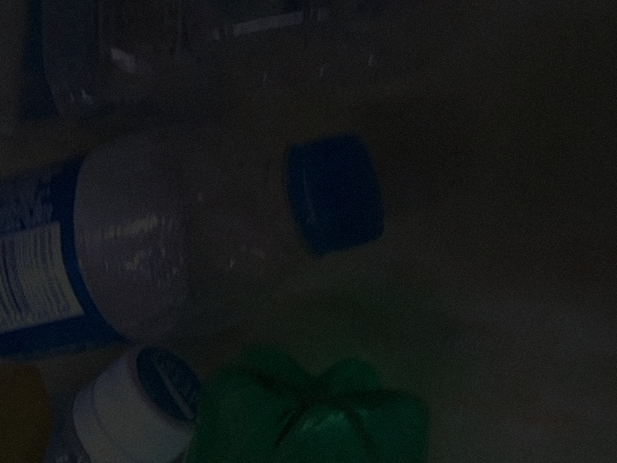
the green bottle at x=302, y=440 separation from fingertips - 0.050 meters
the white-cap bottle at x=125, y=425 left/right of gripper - left
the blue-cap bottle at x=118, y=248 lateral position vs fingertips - 0.059 meters left
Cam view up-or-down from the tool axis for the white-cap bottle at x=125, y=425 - down
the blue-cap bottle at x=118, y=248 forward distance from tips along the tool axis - 0.061 meters
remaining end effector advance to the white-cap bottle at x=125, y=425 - 0.041 meters
